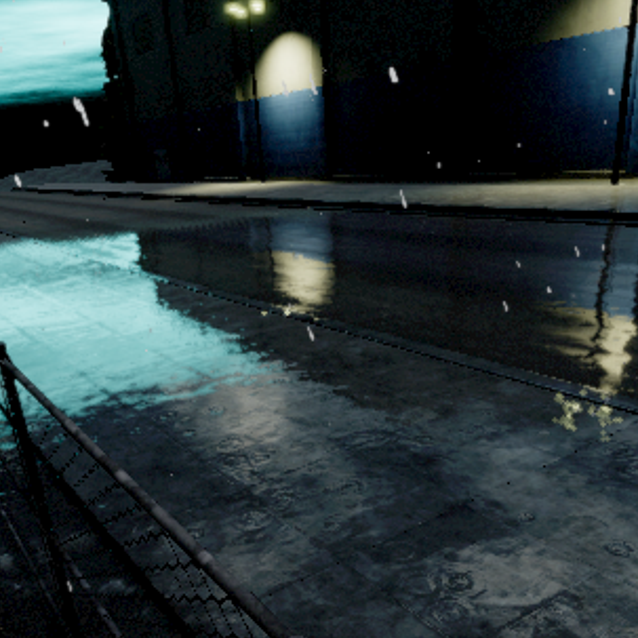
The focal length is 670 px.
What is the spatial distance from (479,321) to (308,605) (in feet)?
26.3

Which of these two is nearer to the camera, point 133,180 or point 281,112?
point 281,112

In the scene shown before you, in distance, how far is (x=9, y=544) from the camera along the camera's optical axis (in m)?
5.50

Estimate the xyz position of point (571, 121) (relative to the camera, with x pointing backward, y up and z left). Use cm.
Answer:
(-3124, 782, -1024)

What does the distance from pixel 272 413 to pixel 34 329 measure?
6923 mm

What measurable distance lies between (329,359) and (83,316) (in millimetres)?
6110

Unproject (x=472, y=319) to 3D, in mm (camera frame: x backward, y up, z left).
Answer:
(-11788, -85, -2512)

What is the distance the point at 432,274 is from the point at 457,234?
5218mm

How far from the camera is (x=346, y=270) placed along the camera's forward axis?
54.9 ft

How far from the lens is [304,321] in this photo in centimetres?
1144

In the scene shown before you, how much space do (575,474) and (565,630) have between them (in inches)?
81.5

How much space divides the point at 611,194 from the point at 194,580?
71.7 ft

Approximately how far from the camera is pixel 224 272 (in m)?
17.9

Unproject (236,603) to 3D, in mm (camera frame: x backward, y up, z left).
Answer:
(-1381, -621, 179)

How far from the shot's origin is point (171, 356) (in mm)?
10074

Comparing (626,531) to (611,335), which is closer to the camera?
(626,531)

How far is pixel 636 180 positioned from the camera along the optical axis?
2812cm

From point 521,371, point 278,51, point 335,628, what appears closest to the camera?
point 335,628

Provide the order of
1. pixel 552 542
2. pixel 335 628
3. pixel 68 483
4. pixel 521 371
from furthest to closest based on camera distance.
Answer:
pixel 521 371, pixel 68 483, pixel 552 542, pixel 335 628

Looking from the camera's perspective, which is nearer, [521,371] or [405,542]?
[405,542]

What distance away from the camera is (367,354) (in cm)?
947

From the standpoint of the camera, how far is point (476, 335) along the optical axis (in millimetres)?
10847

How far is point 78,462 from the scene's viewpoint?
6677 millimetres
